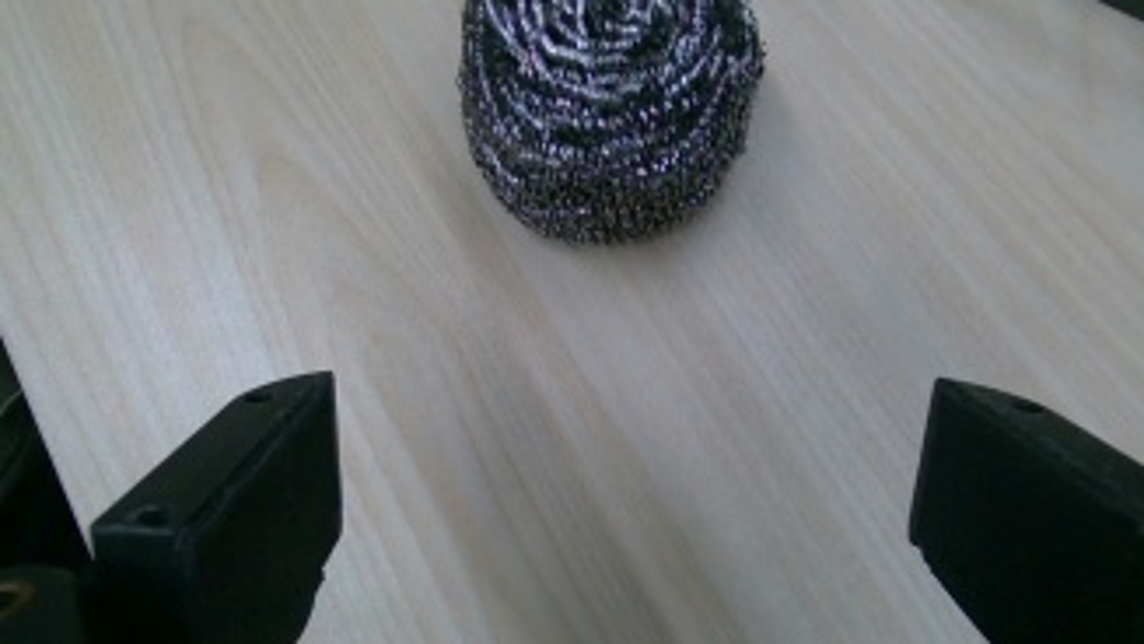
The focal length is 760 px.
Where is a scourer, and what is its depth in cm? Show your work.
Pixel: (610, 82)
Edge pixels: (463, 91), (753, 91)
Size in pixels = 753 - 463 = 290 px
Real size: about 5.3 cm
Depth = focal length * real size / size in pixels = 760 * 5.3 / 290 = 13.9 cm
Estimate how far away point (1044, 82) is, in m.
0.171
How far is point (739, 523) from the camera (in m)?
0.151
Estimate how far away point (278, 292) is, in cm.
16.4
